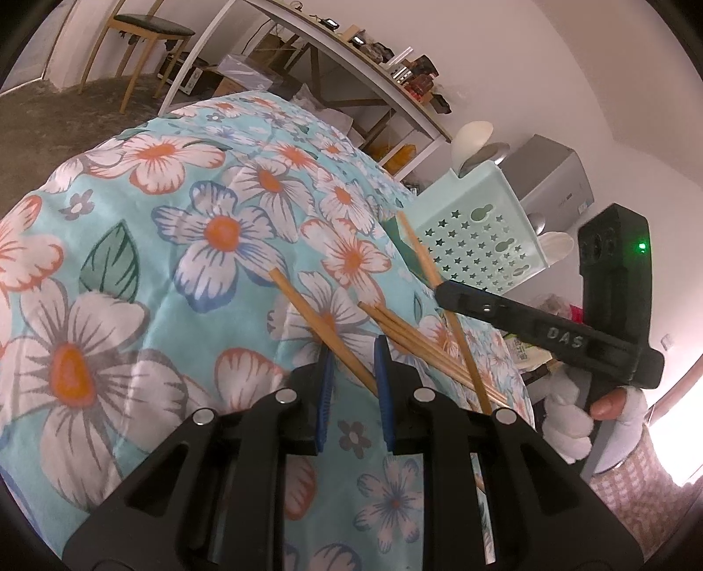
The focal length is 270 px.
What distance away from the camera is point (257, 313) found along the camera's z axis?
4.02 inches

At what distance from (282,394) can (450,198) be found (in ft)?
0.731

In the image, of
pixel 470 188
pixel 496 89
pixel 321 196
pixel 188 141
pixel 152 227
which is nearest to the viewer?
pixel 152 227

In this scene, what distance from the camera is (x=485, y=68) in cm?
156.0

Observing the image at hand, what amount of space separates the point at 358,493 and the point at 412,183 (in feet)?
7.452

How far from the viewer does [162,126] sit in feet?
0.433

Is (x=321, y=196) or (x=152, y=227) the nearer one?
(x=152, y=227)

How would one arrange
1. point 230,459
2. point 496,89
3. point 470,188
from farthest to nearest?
point 496,89, point 470,188, point 230,459

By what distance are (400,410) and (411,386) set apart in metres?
0.014

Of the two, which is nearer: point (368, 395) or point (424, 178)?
point (368, 395)

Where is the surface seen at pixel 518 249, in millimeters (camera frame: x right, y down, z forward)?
(192, -35, 270)

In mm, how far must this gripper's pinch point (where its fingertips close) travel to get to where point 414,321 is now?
81

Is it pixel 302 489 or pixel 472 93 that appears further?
pixel 472 93

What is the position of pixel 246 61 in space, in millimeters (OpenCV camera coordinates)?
(-522, -1071, 922)

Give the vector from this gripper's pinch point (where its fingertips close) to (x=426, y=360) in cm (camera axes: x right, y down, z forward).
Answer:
(5.2, 2.2, 5.0)

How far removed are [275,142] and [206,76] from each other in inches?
66.23

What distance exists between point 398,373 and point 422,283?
186 mm

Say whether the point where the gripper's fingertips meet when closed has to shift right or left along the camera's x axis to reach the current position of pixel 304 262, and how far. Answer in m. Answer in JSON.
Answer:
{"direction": "left", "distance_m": 0.026}

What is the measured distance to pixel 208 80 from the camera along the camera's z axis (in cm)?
118.3

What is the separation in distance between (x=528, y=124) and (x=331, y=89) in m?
1.804

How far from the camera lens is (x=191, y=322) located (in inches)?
3.12

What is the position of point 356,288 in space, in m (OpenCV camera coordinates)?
(0.002, 0.005, 0.172)

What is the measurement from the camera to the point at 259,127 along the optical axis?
8.48 inches

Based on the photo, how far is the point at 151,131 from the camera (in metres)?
0.117

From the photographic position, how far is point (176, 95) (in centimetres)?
103.4

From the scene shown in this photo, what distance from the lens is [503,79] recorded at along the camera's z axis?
159.3 centimetres

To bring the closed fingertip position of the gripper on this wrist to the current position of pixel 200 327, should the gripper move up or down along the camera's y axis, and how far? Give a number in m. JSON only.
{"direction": "up", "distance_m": 0.019}
